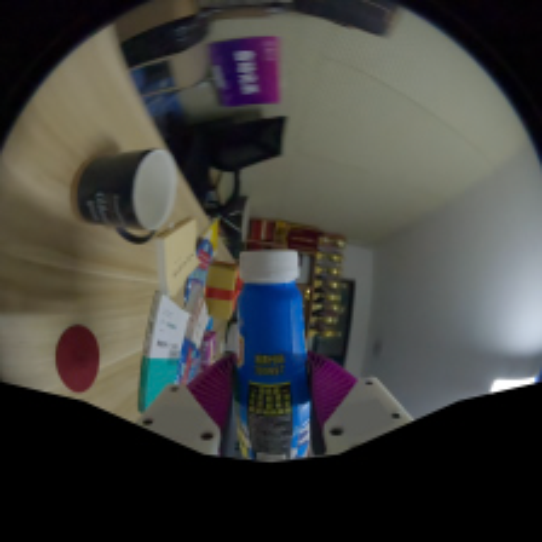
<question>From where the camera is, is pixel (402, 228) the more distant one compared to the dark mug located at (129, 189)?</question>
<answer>yes</answer>
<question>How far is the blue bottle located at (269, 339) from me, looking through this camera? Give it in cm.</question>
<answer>10.9 cm</answer>
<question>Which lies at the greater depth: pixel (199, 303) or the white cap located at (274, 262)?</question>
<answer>pixel (199, 303)</answer>
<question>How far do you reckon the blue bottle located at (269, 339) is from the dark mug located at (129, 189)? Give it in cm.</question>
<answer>14.8 cm</answer>
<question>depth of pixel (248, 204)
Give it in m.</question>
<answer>2.685 m</answer>
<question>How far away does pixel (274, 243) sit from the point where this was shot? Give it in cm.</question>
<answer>333.0 cm</answer>
